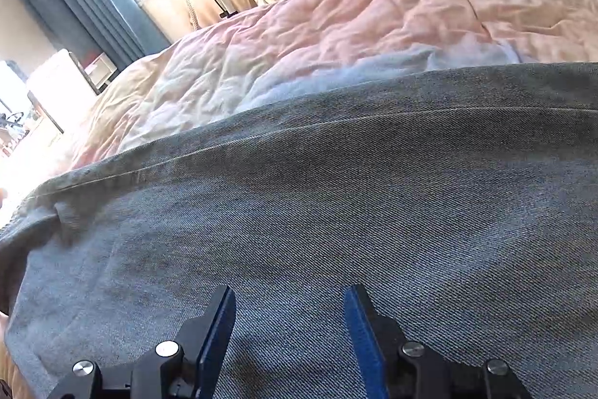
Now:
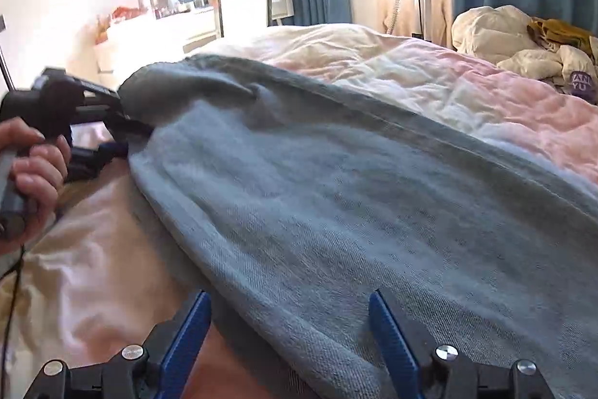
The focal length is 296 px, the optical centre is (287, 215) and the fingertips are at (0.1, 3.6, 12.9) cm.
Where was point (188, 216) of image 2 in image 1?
[31, 369]
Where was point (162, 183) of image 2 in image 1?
[18, 347]
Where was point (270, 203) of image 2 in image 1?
[71, 328]
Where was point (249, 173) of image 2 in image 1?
[60, 307]
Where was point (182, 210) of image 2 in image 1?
[28, 366]
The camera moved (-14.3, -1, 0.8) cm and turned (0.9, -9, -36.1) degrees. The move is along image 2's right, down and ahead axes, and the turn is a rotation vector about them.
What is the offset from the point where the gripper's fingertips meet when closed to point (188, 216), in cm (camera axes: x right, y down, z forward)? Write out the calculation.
In image 1: (31, 369)
Lens distortion: too large to triangulate
Depth ≈ 18.4 cm
Right of the camera ≈ -6.4 cm
Down from the camera ≈ 0.1 cm
From the fingertips = (right, down, depth) - fingertips = (-6.4, 0.1, 18.4) - (0.1, 3.6, 12.9) = (-6.5, -3.5, 5.5) cm
Between the fingers? no
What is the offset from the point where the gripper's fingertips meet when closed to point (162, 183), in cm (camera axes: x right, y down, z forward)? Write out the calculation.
In image 1: (18, 347)
Lens distortion: too large to triangulate
Depth ≈ 21.7 cm
Right of the camera ≈ -9.8 cm
Down from the camera ≈ -2.5 cm
From the fingertips = (right, down, depth) - fingertips = (-9.8, -2.5, 21.7) - (0.1, 3.6, 12.9) = (-9.9, -6.1, 8.8) cm
Between the fingers? no
